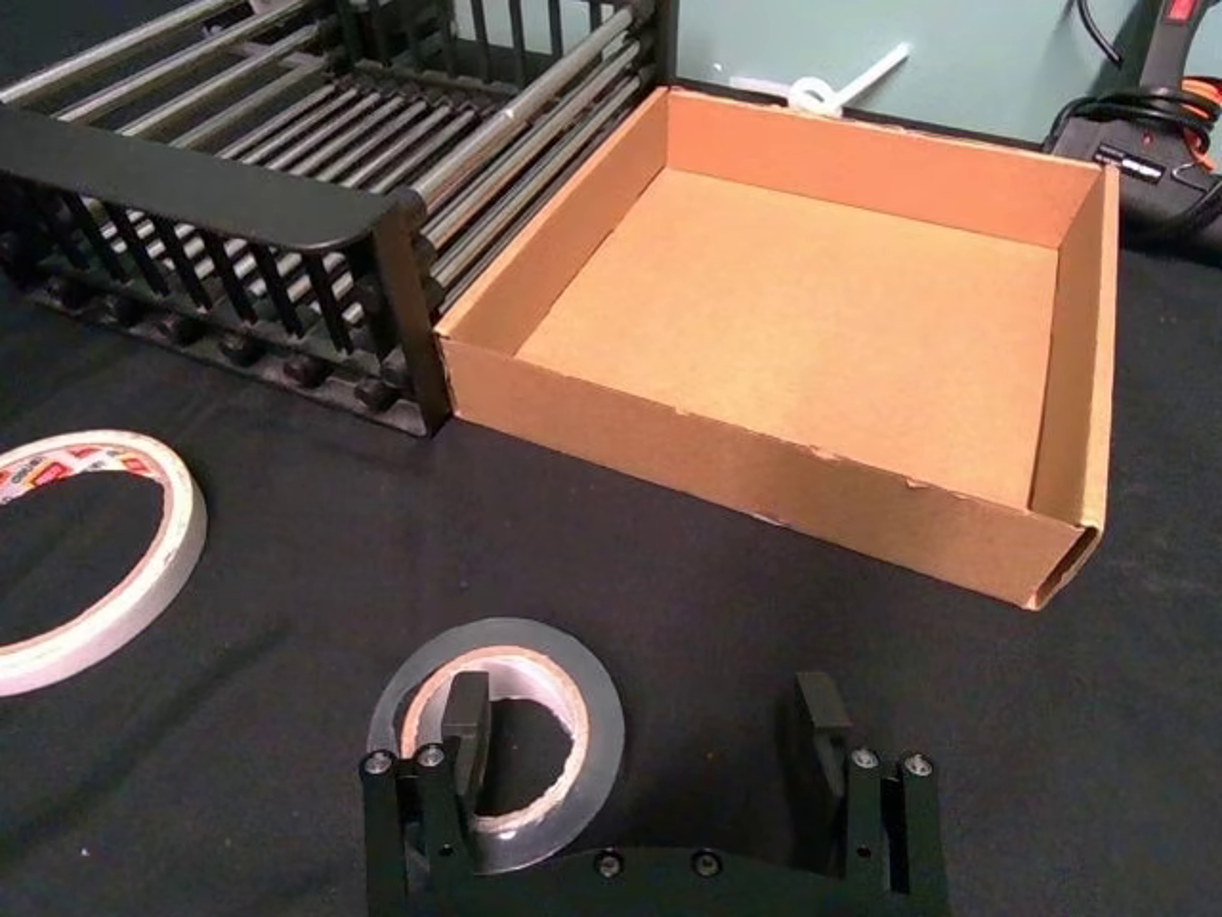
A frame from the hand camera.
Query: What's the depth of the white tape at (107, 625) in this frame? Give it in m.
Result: The camera is 0.211 m from the white tape at (107, 625).
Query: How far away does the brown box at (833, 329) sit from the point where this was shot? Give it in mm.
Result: The depth is 301 mm.
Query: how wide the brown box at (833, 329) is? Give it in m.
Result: About 0.203 m across.
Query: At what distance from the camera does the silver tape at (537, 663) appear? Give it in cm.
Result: 19.7 cm from the camera.
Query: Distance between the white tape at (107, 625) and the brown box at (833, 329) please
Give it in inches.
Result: Best guess: 10.5 in.
